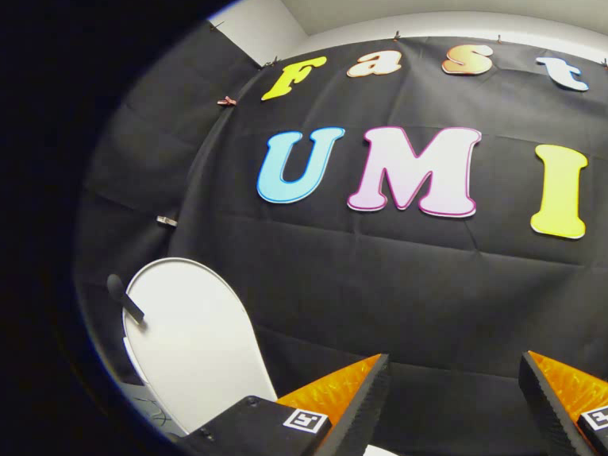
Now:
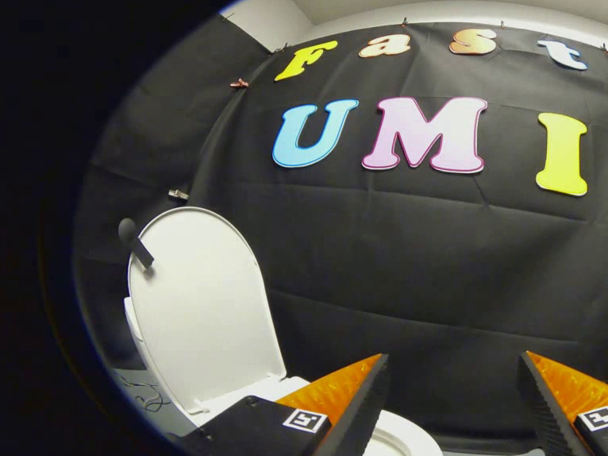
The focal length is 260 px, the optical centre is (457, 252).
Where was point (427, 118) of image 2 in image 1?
[416, 153]
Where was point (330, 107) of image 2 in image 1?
[315, 136]
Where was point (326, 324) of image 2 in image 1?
[318, 365]
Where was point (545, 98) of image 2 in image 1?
[543, 127]
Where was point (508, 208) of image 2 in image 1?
[500, 254]
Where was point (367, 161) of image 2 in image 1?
[353, 201]
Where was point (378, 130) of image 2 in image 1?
[364, 165]
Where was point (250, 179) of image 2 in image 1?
[236, 212]
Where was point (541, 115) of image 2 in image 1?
[539, 147]
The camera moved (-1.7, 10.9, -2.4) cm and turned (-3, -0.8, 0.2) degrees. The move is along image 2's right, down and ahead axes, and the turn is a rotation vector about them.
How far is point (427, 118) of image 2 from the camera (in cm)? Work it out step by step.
Same point in image 1: (416, 153)
Lens distortion: too large to triangulate
Estimated depth ≈ 72.1 cm
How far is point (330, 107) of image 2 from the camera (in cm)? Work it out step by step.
Same point in image 1: (315, 136)
Lens distortion: too large to triangulate
Estimated depth ≈ 73.3 cm
